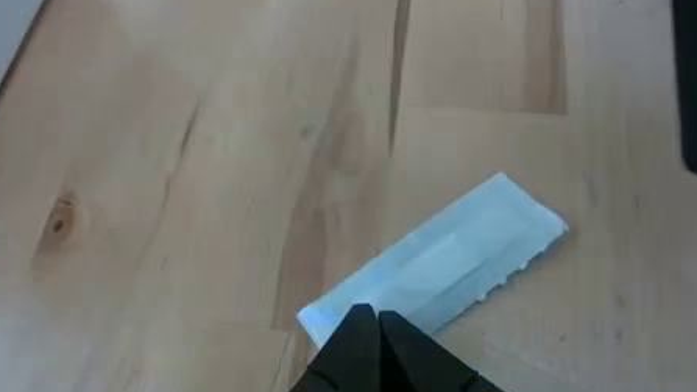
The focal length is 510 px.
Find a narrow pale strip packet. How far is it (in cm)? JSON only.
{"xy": [440, 255], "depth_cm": 11.6}
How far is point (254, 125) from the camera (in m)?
0.135
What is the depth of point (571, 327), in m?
0.107
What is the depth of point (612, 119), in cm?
12.5
